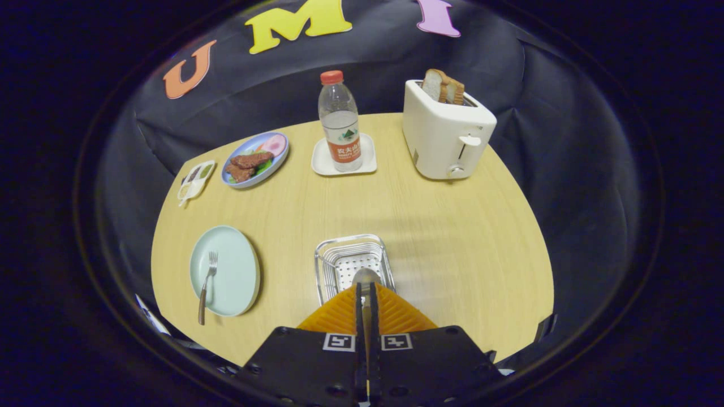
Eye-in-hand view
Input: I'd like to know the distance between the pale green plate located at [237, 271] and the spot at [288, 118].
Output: roughly 23.6 inches
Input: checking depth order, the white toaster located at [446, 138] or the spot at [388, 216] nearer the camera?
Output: The white toaster located at [446, 138] is closer to the camera.
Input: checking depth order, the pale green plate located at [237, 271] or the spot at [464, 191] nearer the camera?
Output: The closer one is the pale green plate located at [237, 271].
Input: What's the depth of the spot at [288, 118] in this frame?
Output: The depth is 21.8 inches.
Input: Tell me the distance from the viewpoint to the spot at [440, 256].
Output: About 10.5 inches from the camera.
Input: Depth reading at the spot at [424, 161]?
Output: The camera is 12.1 inches from the spot at [424, 161].
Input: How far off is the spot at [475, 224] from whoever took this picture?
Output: 11.5 inches or so.
